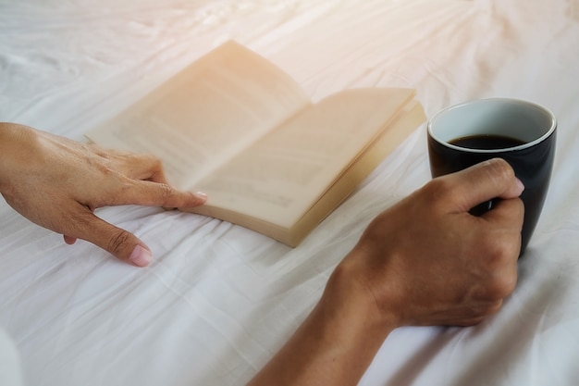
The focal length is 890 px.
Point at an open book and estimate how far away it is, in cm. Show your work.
Location: (262, 139)
Opposite edges: (90, 130), (398, 144)
Size in pixels = √((398 - 90)² + (144 - 130)²) = 308 px
Real size ≈ 23.1 cm
Depth = focal length × real size / size in pixels = 890 × 23.1 / 308 = 66.8 cm
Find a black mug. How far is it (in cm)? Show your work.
Location: (501, 141)
Opposite edges: (435, 115), (549, 176)
Size in pixels = √((549 - 435)² + (176 - 115)²) = 129 px
Real size ≈ 7.6 cm
Depth = focal length × real size / size in pixels = 890 × 7.6 / 129 = 52.4 cm
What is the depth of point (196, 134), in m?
0.707
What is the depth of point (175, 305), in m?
0.549
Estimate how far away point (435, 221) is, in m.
0.474
